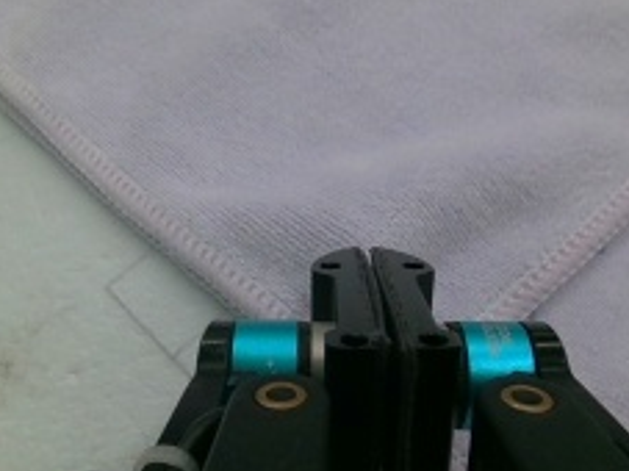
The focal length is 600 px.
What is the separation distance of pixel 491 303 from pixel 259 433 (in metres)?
0.057

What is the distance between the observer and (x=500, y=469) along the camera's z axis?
0.065 m

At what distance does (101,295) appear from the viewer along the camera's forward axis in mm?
131

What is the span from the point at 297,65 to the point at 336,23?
0.019 metres

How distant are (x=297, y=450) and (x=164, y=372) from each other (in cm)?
6.6

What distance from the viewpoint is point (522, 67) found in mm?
161

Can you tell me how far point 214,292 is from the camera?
4.70 inches

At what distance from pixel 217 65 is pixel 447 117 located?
0.211ft

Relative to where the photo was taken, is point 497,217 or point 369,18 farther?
point 369,18

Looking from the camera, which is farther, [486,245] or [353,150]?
[353,150]

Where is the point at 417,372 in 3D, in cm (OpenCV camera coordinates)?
(1.3, 1.8, 7.6)

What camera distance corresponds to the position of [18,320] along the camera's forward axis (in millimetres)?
129

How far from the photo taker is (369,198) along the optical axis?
12.6 centimetres

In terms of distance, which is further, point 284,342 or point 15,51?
point 15,51

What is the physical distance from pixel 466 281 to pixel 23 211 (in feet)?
0.345

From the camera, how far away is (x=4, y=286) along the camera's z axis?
0.437ft

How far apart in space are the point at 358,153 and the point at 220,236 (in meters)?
0.043

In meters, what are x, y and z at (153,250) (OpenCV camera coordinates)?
(-0.037, 0.004, 0.137)

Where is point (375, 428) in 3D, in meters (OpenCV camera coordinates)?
(0.008, 0.026, 0.079)

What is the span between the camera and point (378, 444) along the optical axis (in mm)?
81

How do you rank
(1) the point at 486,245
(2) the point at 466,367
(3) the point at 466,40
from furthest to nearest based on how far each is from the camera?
(3) the point at 466,40 → (1) the point at 486,245 → (2) the point at 466,367

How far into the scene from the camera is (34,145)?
157 millimetres

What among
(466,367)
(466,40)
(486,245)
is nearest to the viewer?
(466,367)
